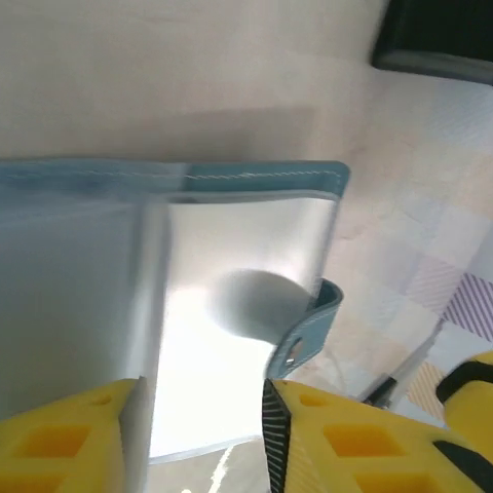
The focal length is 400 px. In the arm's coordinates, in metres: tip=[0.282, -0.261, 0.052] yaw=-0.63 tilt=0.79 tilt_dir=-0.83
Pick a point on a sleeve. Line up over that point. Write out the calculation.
Sleeve: pixel (229, 258)
Where the gripper would land: (148, 351)
Error right in the image ~ 0.025 m
Error up in the image ~ 0.020 m
Image right, in the arm's axes = (cos(yaw), sin(yaw)) = (cos(-0.63), sin(-0.63)) = (0.808, -0.589)
Image up, in the arm's axes = (-sin(yaw), cos(yaw)) = (0.589, 0.808)
Move = error right * image right + error up * image up = 0.025 * (0.808, -0.589) + 0.020 * (0.589, 0.808) = (0.032, 0.001) m
New position = tip + move = (0.282, -0.261) + (0.032, 0.001) = (0.314, -0.260) m
Length of the move = sqrt(0.032**2 + 0.001**2) = 0.032 m
Already lined up (within 0.02 m)? 0.032 >= 0.02, so no
